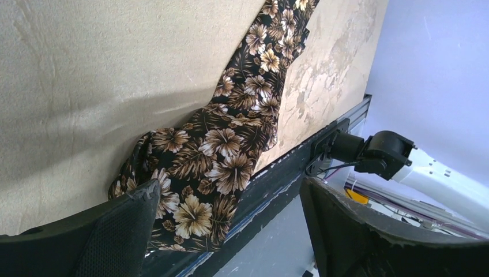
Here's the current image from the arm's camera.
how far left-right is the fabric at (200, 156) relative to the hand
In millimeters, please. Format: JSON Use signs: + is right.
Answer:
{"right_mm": -23}
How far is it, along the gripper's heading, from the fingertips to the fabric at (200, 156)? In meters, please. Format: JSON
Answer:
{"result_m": 0.020}
